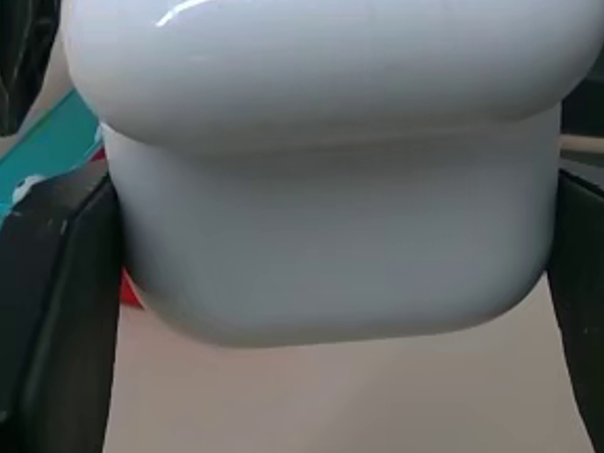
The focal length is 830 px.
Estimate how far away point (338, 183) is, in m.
0.085
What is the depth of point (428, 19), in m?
0.071
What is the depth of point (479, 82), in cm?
7.3
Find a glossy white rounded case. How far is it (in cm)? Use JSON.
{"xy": [324, 95], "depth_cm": 7.3}
